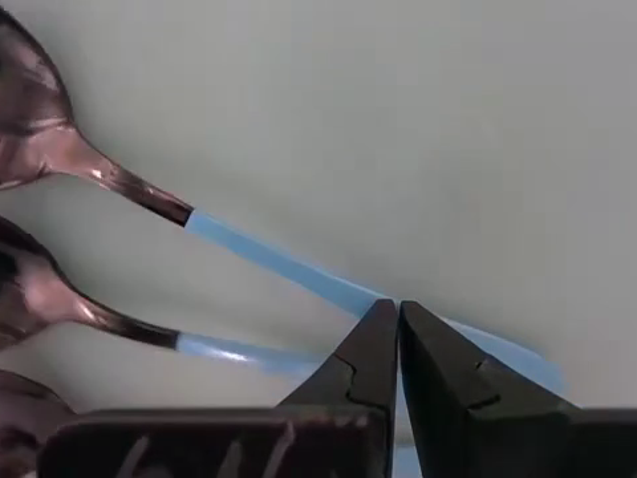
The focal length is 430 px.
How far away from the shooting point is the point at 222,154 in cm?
9.9

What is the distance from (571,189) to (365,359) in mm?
75

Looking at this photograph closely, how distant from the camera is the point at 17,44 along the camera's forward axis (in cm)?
8.8

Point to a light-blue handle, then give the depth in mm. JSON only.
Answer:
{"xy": [327, 282], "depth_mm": 110}

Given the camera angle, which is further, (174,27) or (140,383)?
(140,383)

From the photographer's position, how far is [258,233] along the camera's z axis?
105 millimetres

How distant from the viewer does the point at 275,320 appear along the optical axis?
11.3 centimetres

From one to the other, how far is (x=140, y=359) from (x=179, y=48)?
7.5 centimetres

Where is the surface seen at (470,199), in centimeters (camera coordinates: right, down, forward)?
(3.8, -1.0, 10.5)

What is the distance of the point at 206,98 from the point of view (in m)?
0.10

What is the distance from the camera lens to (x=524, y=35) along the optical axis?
0.307 ft

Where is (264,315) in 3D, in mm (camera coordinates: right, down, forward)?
(-14, 20, 113)

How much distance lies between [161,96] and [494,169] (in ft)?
0.26

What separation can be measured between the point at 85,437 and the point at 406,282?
0.09 m

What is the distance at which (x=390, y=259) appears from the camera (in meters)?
0.11

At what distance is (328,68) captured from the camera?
0.309 feet

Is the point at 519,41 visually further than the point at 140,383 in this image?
No
